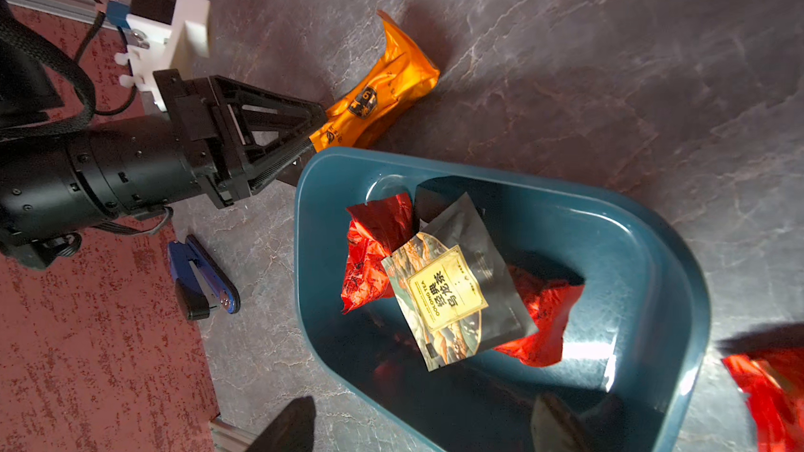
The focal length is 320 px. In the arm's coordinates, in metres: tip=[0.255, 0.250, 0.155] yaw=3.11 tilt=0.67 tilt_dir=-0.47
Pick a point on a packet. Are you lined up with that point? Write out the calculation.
Packet: at (462, 307)
Going straight down, the gripper lands at: (524, 310)
Offset right in the image ≈ -0.037 m
Offset up in the image ≈ -0.007 m
Image right, in the arm's axes = (cos(yaw), sin(yaw)) = (cos(3.11), sin(3.11)) = (-1.000, 0.032)
Image up, in the arm's axes = (-sin(yaw), cos(yaw)) = (-0.032, -1.000)
Move = offset right × image right + offset up × image up = -0.037 × (-1.000, 0.032) + (-0.007) × (-0.032, -1.000) = (0.037, 0.006) m
Goal = tip + move = (0.255, 0.250) + (0.037, 0.006) = (0.292, 0.256) m
Distance to move = √(0.037² + 0.006²) = 0.037 m
Lined up (within 0.02 m)? 0.037 ≥ 0.02, so no
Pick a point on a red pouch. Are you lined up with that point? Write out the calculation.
Red pouch: at (383, 220)
Going straight down, the gripper lands at: (524, 310)
Offset right in the image ≈ -0.108 m
Offset up in the image ≈ 0.034 m
Image right, in the arm's axes = (cos(yaw), sin(yaw)) = (cos(3.11), sin(3.11)) = (-1.000, 0.032)
Image up, in the arm's axes = (-sin(yaw), cos(yaw)) = (-0.032, -1.000)
Move = offset right × image right + offset up × image up = -0.108 × (-1.000, 0.032) + 0.034 × (-0.032, -1.000) = (0.107, -0.037) m
Goal = tip + move = (0.255, 0.250) + (0.107, -0.037) = (0.362, 0.213) m
Distance to move = √(0.107² + (-0.037)²) = 0.113 m
Lined up (within 0.02 m)? 0.113 ≥ 0.02, so no
